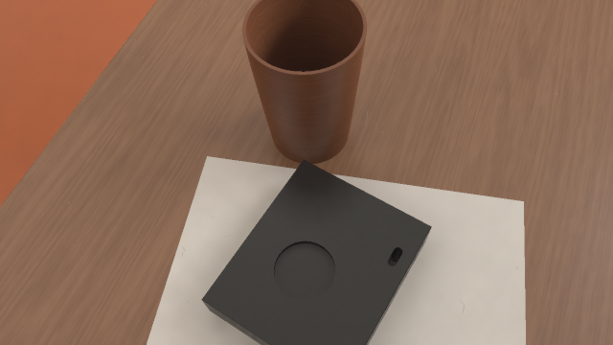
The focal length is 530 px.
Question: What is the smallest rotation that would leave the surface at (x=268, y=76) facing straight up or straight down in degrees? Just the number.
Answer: 87

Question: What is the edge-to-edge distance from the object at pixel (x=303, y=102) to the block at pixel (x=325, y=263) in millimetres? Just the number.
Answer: 10

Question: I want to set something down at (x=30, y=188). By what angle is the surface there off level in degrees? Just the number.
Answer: 0

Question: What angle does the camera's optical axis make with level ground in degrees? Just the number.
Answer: 60

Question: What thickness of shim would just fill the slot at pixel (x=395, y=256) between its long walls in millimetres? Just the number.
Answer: 6

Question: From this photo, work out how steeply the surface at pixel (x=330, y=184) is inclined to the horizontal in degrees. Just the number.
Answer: 0

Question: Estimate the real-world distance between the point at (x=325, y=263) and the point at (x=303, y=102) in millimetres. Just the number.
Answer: 110

